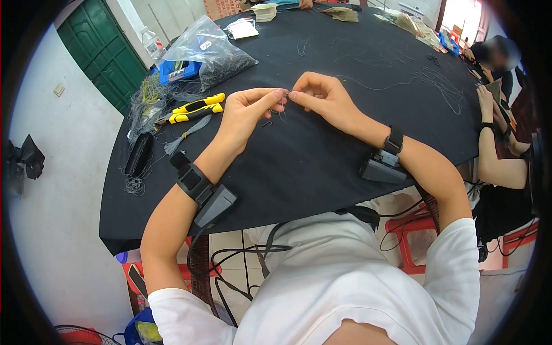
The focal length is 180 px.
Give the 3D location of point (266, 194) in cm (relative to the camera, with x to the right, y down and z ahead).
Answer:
(-1.4, 3.1, 25.2)

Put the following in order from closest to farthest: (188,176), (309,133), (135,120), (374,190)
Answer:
1. (188,176)
2. (374,190)
3. (309,133)
4. (135,120)

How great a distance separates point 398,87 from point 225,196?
0.45 metres

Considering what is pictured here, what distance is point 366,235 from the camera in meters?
0.34

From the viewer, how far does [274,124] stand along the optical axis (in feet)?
1.00

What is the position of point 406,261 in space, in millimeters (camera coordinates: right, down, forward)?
(699, 470, 650)

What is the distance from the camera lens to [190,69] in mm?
380

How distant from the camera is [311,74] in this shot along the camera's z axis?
0.22 m

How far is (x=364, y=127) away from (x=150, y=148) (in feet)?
1.42

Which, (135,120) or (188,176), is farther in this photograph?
(135,120)

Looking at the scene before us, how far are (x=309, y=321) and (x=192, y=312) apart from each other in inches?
5.61

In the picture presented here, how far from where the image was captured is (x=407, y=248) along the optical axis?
2.178 feet

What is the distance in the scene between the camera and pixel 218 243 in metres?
1.03

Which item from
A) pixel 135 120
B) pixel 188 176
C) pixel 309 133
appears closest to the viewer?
pixel 188 176

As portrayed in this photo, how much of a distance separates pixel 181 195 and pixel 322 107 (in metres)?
0.22

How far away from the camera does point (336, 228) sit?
343mm

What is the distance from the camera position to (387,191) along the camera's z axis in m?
0.23

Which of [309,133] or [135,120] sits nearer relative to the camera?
[309,133]

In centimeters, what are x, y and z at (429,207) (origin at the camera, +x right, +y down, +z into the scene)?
(33.0, 7.3, 26.2)

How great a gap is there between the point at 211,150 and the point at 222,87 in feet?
0.77

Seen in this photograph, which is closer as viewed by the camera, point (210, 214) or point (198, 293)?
point (210, 214)

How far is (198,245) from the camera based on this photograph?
1.049ft

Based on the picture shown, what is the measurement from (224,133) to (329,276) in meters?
0.24
